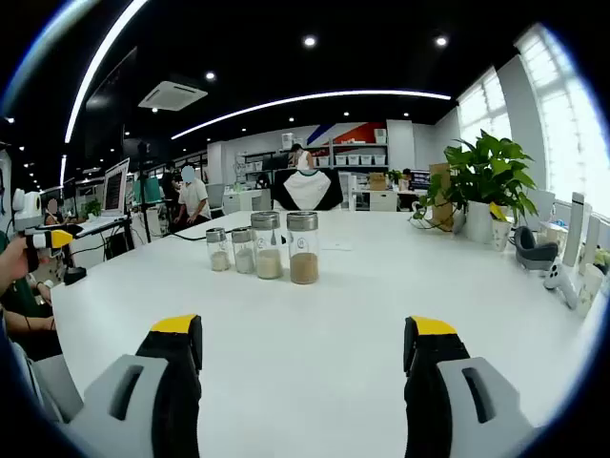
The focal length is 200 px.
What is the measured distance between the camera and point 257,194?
3883 millimetres

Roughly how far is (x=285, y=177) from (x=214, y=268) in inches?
41.70

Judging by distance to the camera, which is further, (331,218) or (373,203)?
(373,203)

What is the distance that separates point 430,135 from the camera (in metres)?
4.054

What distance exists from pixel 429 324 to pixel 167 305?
14.09 inches

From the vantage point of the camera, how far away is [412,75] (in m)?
2.443

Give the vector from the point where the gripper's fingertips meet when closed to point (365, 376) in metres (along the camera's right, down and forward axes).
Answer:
(0.050, 0.089, 0.023)

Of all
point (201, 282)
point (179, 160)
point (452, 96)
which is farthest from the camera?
point (179, 160)

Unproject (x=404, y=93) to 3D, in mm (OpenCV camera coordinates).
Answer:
(1812, -2417, 2643)

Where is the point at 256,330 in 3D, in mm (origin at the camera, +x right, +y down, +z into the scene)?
(-59, 131, 231)

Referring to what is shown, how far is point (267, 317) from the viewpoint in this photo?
25.8 cm

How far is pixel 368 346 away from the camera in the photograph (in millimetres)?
192

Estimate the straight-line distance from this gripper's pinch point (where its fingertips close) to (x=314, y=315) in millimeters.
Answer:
147

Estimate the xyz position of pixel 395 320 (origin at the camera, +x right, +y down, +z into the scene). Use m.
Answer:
(0.123, 0.122, 0.229)

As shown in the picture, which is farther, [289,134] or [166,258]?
[289,134]

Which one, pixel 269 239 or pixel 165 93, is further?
pixel 165 93

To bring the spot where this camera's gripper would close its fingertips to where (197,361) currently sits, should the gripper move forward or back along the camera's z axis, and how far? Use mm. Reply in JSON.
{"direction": "back", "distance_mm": 54}

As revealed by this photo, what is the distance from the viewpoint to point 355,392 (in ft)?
0.439

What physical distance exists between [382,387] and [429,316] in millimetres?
136

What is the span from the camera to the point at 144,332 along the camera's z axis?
0.629 ft

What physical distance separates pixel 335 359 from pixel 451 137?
4.778 meters

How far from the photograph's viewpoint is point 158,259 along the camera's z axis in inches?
18.51

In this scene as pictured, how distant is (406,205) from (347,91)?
87.79 inches

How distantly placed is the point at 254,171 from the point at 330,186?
4384 mm

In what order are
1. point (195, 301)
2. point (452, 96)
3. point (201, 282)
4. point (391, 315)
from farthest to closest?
point (452, 96), point (201, 282), point (195, 301), point (391, 315)

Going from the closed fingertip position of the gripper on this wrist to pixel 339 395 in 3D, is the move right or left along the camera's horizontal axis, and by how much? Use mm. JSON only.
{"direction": "right", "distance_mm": 22}

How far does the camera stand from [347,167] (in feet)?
15.370
